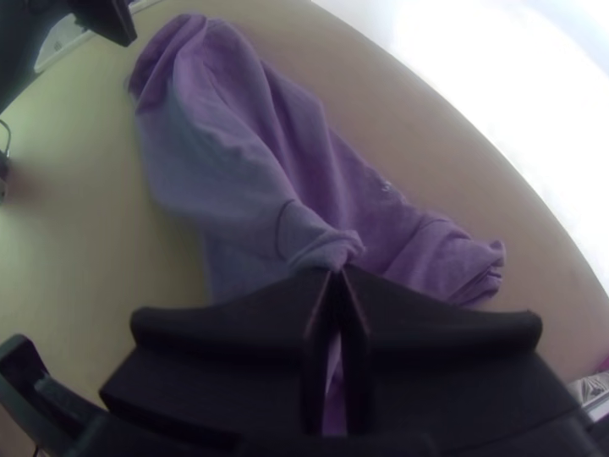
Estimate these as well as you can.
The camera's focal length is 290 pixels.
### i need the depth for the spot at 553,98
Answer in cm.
34.1

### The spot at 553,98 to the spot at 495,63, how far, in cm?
14.0

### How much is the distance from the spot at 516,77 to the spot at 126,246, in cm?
67.3

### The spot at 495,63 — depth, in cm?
41.1

